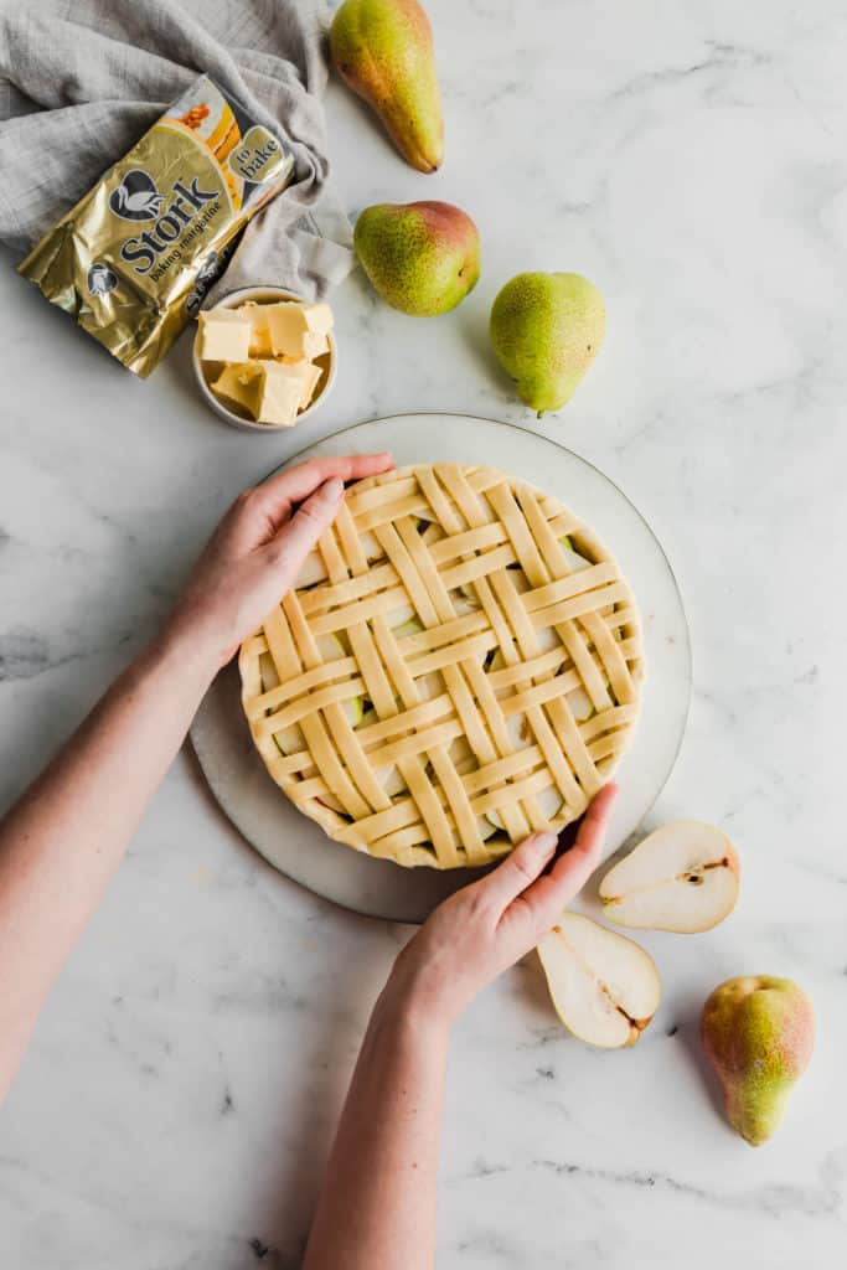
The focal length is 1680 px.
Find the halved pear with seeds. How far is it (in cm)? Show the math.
Position in the image: (675, 881)
Endpoints: (603, 905), (737, 857)
Span in pixels = sqrt((737 - 603)^2 + (905 - 857)^2) = 142 px
Physical span ≈ 8.4 cm
Distance from the camera = focal length * physical span / span in pixels = 1680 * 8.4 / 142 = 99.4 cm
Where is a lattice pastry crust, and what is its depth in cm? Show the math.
Position in the image: (444, 670)
Endpoints: (326, 830), (567, 510)
Span in pixels = sqrt((567 - 326)^2 + (830 - 510)^2) = 401 px
Physical span ≈ 22.4 cm
Distance from the camera = focal length * physical span / span in pixels = 1680 * 22.4 / 401 = 93.8 cm
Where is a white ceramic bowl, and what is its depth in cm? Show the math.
Position in the image: (215, 367)
Endpoints: (254, 287), (268, 430)
Span in pixels = sqrt((268 - 254)^2 + (430 - 287)^2) = 144 px
Physical span ≈ 8.5 cm
Distance from the camera = focal length * physical span / span in pixels = 1680 * 8.5 / 144 = 99.2 cm
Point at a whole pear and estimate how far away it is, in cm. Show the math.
Position in the image: (757, 1048)
Endpoints: (755, 1146), (759, 974)
Span in pixels = sqrt((759 - 755)^2 + (1146 - 974)^2) = 172 px
Physical span ≈ 9.9 cm
Distance from the camera = focal length * physical span / span in pixels = 1680 * 9.9 / 172 = 96.7 cm
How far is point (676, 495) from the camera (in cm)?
103.3
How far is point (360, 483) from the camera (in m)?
0.963
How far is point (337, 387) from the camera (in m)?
1.027
